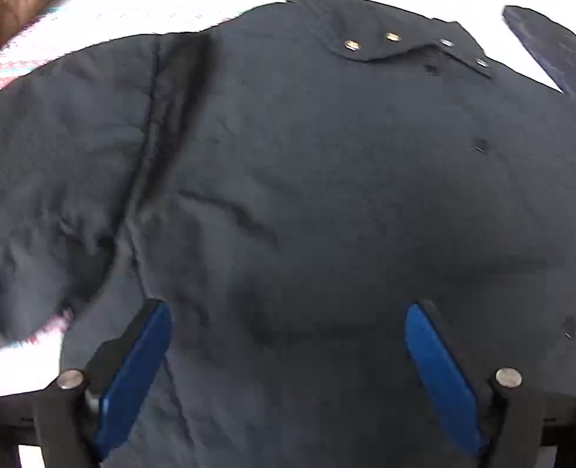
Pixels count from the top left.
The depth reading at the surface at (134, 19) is 28.2 cm.
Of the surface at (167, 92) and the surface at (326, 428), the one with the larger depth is the surface at (167, 92).
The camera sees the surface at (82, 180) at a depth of 15.2 cm.
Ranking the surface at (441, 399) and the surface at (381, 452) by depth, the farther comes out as the surface at (381, 452).
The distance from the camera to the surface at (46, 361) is 12.7 cm.
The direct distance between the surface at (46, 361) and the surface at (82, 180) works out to 8.6 cm.
